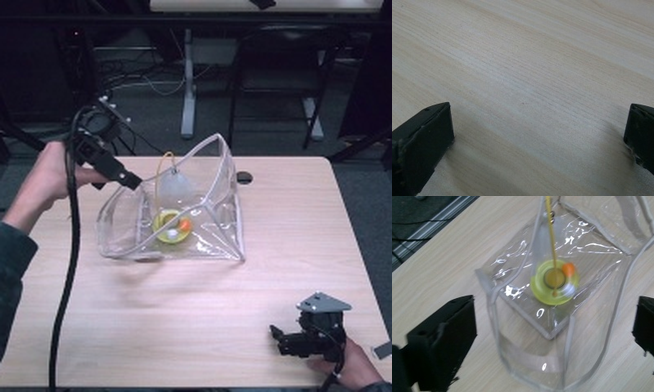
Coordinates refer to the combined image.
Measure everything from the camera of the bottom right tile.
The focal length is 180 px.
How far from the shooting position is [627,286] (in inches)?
13.44

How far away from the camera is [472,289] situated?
1.237 feet

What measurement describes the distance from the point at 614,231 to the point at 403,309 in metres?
0.472

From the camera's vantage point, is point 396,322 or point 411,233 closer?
point 396,322

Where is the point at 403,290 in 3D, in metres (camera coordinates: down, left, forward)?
(-0.008, 0.250, 0.394)

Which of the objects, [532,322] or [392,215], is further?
[392,215]

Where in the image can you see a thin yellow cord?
(552, 233)

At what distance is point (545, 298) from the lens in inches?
12.53

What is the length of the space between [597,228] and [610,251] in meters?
0.057

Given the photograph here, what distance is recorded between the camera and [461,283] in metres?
0.382

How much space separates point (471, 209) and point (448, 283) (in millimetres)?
179

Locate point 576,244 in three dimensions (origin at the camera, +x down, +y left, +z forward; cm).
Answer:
(-10.5, -11.4, 36.8)

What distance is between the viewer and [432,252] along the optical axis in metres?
0.405

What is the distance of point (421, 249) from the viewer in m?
0.410

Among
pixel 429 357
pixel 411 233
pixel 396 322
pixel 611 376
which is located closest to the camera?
pixel 429 357

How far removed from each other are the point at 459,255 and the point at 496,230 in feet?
0.318

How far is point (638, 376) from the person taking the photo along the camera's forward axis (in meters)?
0.307

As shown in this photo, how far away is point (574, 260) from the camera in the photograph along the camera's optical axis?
1.193 feet
